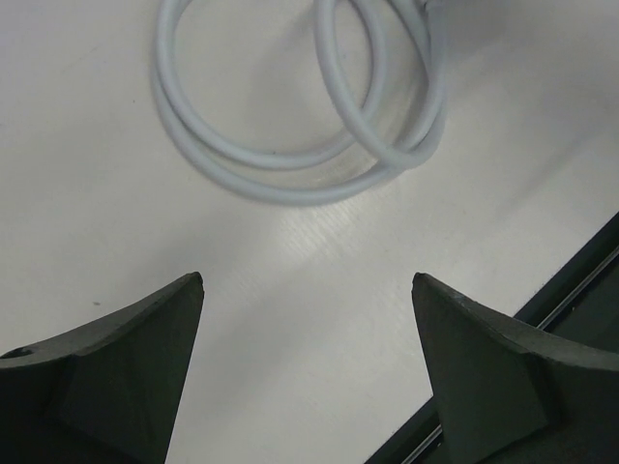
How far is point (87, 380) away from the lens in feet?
0.243

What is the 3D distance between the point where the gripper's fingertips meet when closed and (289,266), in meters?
0.195

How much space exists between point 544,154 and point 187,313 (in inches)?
15.41

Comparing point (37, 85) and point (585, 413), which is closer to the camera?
point (585, 413)

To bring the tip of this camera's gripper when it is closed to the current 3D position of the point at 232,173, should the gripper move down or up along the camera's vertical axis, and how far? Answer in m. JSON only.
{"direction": "up", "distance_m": 0.073}

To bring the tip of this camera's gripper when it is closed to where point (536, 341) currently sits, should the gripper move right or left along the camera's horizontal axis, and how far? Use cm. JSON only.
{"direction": "right", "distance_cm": 5.0}

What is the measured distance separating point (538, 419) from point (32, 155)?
39.0cm

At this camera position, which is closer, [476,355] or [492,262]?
[476,355]

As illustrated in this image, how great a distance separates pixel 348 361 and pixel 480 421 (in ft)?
0.875

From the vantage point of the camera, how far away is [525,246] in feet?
1.236

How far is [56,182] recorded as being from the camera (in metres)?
0.321

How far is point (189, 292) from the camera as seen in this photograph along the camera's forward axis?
0.435 feet

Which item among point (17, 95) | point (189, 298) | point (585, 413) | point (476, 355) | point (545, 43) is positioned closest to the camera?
point (585, 413)

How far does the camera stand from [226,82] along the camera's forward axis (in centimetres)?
34.2

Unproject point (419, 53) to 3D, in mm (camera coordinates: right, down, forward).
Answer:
(104, -179, 365)

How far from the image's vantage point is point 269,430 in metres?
0.338

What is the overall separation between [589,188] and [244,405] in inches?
15.92

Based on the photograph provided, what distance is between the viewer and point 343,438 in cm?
34.6

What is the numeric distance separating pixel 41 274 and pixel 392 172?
0.321m

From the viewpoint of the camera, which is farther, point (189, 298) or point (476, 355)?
point (189, 298)

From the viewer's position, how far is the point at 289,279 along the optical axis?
0.343 meters

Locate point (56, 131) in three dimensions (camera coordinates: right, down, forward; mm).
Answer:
(-219, -91, 322)

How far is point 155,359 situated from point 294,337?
0.805 feet

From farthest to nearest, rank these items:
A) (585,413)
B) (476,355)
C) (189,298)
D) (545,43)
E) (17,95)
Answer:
(545,43), (17,95), (189,298), (476,355), (585,413)

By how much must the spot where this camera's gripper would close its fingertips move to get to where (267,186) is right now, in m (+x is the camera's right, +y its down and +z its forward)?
(-0.038, -0.063, 0.187)

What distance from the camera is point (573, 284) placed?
1.259ft

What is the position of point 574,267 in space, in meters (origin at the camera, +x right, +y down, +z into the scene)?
(0.268, 0.030, 0.384)
